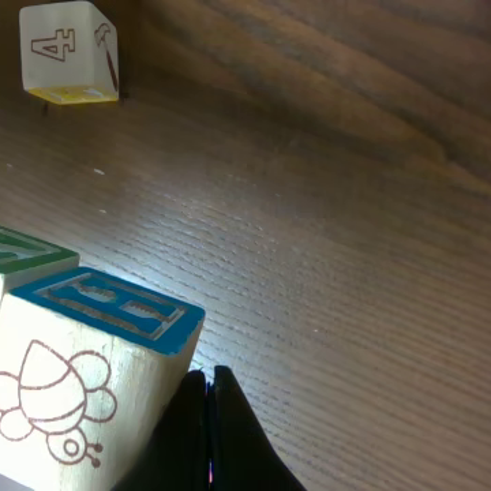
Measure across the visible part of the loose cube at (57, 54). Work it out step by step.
Actual span ≈ 3.8 cm
Opposite edges: (21, 58), (117, 49)
Span in pixels = √((117 − 21)² + (58 − 49)²) = 96 px
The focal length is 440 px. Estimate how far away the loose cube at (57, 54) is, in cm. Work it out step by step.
Depth = focal length × actual span ÷ span in pixels = 440 × 3.8 ÷ 96 = 17.4 cm
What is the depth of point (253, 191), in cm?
18.5
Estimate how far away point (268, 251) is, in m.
0.19
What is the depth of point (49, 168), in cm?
19.9
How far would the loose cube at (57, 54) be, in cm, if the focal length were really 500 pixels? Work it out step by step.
Depth = focal length × actual span ÷ span in pixels = 500 × 3.8 ÷ 96 = 19.8 cm
